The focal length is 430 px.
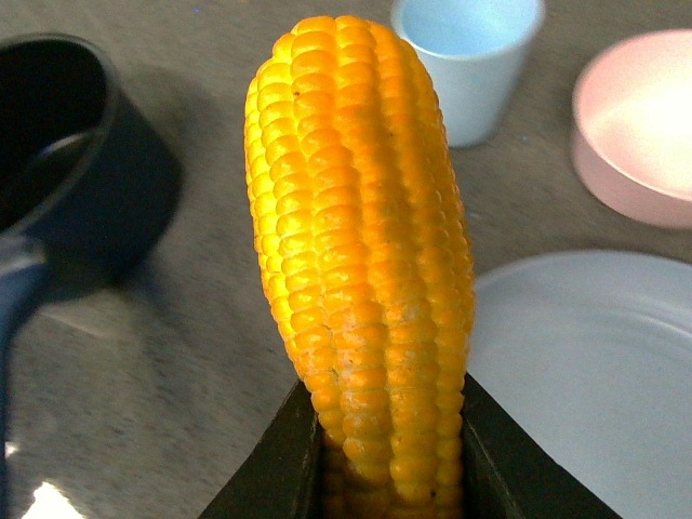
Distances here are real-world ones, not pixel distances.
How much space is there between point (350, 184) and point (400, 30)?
0.605ft

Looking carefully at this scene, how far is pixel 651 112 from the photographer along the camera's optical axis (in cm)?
27.0

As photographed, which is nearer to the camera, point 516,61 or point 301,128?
point 301,128

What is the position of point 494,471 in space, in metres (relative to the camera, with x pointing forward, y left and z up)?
(0.064, -0.022, -0.031)

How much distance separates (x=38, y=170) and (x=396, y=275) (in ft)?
1.228

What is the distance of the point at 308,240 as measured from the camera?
77mm

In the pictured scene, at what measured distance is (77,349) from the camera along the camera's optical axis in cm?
27.0

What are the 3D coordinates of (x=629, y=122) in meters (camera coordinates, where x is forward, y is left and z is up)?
(0.269, -0.179, 0.089)

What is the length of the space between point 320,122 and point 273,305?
3.6cm

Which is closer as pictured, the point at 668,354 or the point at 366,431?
the point at 366,431

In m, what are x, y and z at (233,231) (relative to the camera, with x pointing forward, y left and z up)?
(0.289, 0.076, 0.022)

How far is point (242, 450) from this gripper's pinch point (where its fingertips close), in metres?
0.161

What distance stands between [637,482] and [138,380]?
0.861 ft

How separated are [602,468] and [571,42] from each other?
28.8 cm

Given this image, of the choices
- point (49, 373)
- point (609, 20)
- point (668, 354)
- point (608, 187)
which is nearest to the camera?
point (668, 354)

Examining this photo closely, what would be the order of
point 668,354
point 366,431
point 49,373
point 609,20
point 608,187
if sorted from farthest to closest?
point 609,20, point 49,373, point 608,187, point 668,354, point 366,431

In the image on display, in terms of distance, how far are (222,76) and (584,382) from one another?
343mm

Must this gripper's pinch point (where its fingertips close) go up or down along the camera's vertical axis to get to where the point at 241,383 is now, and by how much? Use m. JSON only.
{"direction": "down", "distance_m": 0.045}

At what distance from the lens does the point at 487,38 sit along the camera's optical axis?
25.9 cm

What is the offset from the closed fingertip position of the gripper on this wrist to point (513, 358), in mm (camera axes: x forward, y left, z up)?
(117, -77, -25)

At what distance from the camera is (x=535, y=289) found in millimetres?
215

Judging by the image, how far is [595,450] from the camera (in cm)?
19.7

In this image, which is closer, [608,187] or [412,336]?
[412,336]

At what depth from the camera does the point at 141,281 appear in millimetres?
284

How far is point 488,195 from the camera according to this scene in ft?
0.885

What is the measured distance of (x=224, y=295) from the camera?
0.883 feet

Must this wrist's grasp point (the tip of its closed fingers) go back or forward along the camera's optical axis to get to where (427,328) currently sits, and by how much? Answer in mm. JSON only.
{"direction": "back", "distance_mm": 27}
